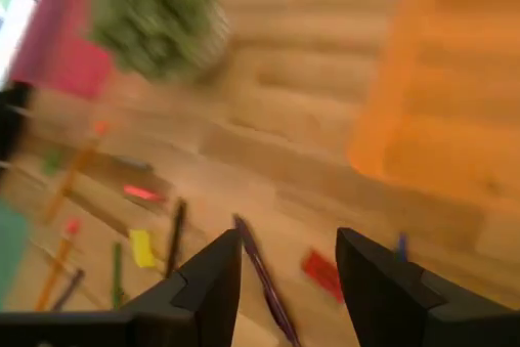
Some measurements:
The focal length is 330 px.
up or down, gripper frame, gripper line to the red eraser at <319, 267>, how far
Give it in centimeters.

11.3 down

Tell me how much farther the gripper must advance to line up with the red eraser at <319, 267>. Give it in centimeters.

15.0

How far to the left or right of where the gripper is pointing is the red eraser at <319, 267>, in centimeters?

4.0 to the right

